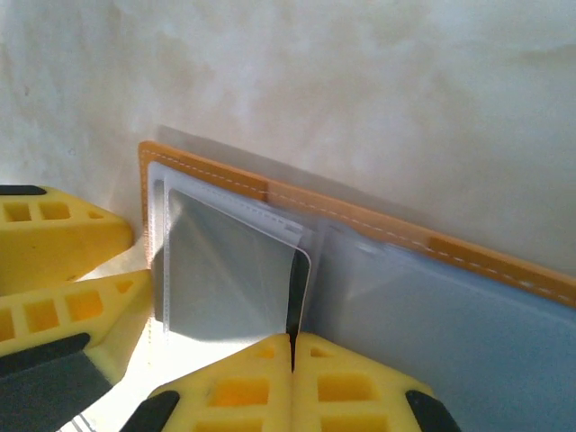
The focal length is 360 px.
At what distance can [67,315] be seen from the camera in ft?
0.36

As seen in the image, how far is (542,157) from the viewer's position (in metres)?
0.07

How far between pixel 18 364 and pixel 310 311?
79 millimetres

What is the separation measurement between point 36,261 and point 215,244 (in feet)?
0.26

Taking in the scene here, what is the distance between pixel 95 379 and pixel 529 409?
12.2 centimetres

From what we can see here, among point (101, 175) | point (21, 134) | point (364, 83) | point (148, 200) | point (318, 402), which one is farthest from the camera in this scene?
point (21, 134)

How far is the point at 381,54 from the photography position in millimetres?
79

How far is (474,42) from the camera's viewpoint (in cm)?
6.8

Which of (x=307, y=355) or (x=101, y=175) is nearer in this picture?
(x=307, y=355)

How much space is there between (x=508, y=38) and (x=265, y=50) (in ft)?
0.19

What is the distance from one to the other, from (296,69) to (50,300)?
0.334 ft

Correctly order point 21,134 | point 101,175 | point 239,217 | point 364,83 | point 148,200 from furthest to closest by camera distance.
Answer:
point 21,134, point 101,175, point 148,200, point 239,217, point 364,83

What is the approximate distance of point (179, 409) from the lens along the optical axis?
0.191 feet

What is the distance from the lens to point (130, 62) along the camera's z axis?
134 millimetres

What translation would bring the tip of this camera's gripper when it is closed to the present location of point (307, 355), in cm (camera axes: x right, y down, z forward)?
(0.4, -0.5, -1.5)

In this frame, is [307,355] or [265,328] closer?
[307,355]

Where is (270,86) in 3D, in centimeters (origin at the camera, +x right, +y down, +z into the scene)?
(-0.5, -3.7, 9.8)

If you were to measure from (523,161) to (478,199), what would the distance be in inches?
0.41

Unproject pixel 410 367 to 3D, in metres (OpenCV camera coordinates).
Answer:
(0.029, 0.035, 0.083)

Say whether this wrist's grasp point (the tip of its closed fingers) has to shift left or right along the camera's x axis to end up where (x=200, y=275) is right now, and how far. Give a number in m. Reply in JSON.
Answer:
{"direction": "left", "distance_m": 0.031}

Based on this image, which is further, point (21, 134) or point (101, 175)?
point (21, 134)

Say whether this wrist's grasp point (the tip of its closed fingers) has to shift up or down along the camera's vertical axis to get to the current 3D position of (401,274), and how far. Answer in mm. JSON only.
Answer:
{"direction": "up", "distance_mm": 23}

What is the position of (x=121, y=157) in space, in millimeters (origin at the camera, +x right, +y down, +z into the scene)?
(-71, -27, 150)

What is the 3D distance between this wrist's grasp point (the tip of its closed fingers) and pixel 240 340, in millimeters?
28

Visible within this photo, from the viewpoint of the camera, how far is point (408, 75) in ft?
0.25

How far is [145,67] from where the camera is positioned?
0.425 feet

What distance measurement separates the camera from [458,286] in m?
0.07
